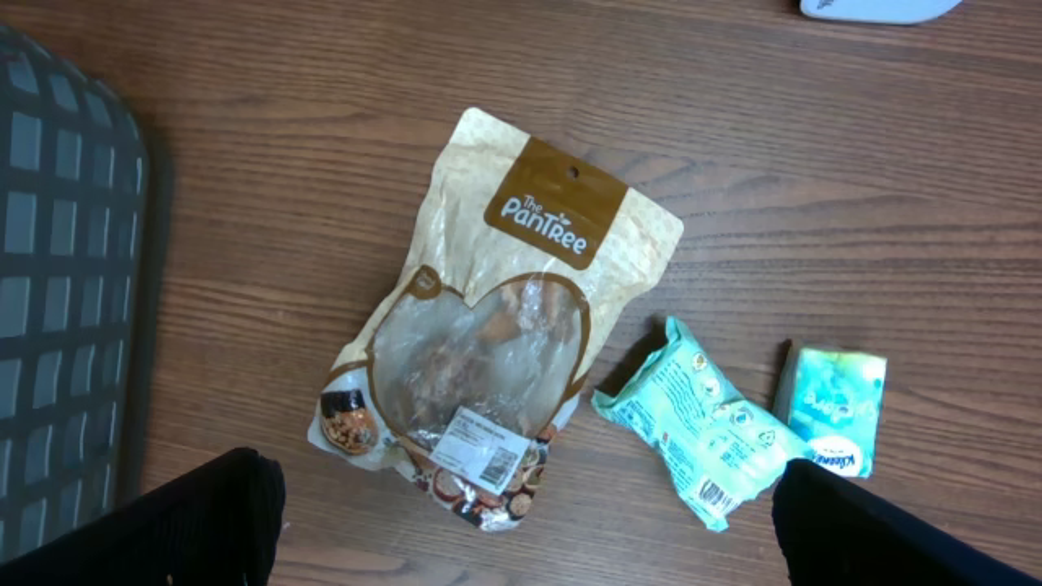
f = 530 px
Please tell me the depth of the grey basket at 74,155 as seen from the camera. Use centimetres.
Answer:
The camera is 24.9 centimetres from the grey basket at 74,155.
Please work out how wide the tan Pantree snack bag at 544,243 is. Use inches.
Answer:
I'd put it at 5.1 inches.
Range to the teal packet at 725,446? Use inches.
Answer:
The teal packet at 725,446 sits about 12.2 inches away.
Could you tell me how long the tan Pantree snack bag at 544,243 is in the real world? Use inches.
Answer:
I make the tan Pantree snack bag at 544,243 about 8.5 inches.
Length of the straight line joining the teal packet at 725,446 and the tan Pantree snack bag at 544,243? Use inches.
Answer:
It's about 6.3 inches.
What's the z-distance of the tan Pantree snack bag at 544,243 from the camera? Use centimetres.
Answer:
30.5 centimetres, roughly.
